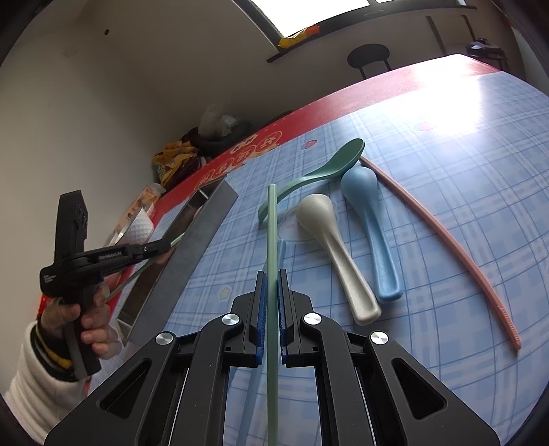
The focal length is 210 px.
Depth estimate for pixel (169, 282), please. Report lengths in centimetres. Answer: 23.7 cm
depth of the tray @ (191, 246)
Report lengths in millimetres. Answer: 267 mm
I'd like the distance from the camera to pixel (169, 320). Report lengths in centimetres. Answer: 22.8 cm
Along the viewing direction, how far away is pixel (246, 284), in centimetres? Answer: 19.4 cm
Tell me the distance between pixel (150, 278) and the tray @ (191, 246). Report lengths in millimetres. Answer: 107 mm
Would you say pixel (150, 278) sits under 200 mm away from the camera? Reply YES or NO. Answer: NO
